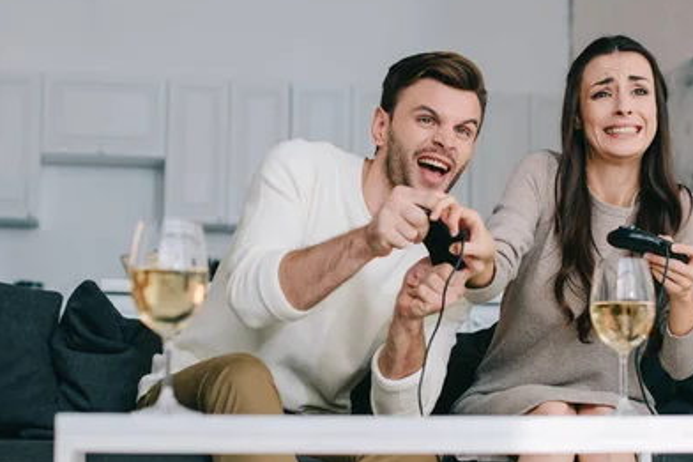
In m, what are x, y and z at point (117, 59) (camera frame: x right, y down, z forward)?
(-1.21, -0.91, 6.37)

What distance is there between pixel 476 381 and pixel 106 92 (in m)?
4.11

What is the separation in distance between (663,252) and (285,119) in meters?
4.56

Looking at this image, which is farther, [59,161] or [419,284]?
[59,161]

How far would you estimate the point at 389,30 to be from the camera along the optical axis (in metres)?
6.64

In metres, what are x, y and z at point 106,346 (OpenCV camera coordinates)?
(-0.50, 0.24, 2.50)

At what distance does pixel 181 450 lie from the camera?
1.09m

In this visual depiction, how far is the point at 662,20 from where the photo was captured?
557cm

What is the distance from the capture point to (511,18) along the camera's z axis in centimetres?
672

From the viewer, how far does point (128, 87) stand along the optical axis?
598cm

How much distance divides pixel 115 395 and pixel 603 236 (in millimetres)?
1037

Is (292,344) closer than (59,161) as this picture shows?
Yes

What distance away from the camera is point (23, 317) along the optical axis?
2.50 m

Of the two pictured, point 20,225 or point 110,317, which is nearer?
point 110,317

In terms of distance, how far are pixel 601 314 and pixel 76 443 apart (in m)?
0.64

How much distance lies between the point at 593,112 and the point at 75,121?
416 cm

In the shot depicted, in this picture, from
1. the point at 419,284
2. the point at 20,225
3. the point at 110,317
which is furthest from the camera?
the point at 20,225

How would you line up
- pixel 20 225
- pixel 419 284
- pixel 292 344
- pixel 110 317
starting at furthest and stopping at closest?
pixel 20 225 → pixel 110 317 → pixel 292 344 → pixel 419 284

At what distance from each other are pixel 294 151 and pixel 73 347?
2.33 feet

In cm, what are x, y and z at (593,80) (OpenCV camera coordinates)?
(45, -27, 219)

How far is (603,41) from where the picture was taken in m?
2.21

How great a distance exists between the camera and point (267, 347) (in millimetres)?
2105

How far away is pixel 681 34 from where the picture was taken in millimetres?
5364
